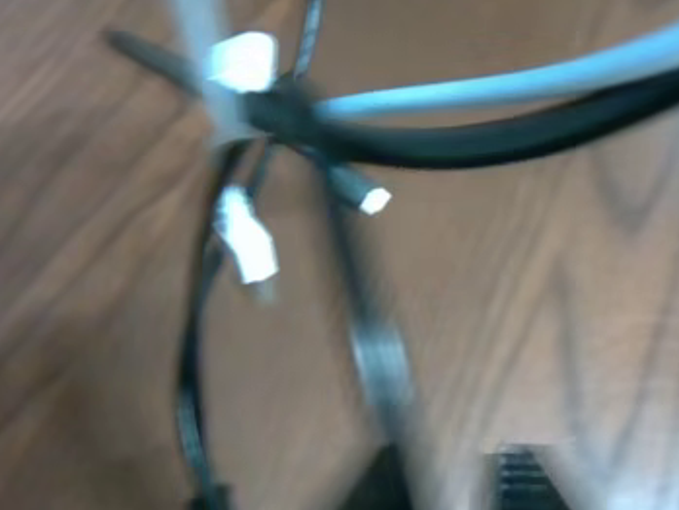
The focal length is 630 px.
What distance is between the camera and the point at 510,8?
0.38 metres

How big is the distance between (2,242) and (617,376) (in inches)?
11.11

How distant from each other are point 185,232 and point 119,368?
65 mm

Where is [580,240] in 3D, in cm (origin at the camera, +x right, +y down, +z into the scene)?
(12.8, -0.8, 31.9)

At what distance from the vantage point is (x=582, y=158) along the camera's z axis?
1.117ft

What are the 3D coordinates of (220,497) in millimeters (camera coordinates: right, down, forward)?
(-45, 95, 259)

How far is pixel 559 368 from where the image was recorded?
29.1 cm

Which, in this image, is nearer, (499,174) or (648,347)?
(648,347)

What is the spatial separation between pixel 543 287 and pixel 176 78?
211 millimetres

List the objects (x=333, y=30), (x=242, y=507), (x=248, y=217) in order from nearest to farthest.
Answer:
1. (x=242, y=507)
2. (x=248, y=217)
3. (x=333, y=30)

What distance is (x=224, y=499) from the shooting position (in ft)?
0.85

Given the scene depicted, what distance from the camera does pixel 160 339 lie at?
282 mm

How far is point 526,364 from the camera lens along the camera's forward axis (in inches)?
11.43

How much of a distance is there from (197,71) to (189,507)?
0.21m

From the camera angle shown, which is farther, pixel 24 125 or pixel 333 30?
pixel 333 30

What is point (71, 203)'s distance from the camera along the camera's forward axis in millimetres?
303

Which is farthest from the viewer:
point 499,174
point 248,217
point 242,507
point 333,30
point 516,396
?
point 333,30

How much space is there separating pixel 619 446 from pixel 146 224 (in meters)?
0.24

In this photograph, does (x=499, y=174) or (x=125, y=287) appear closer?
(x=125, y=287)

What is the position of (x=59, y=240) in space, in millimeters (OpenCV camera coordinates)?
(-117, -6, 295)

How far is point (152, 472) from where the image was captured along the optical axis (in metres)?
0.26

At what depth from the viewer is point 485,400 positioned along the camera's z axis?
282 millimetres

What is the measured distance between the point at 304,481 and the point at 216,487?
0.03 metres
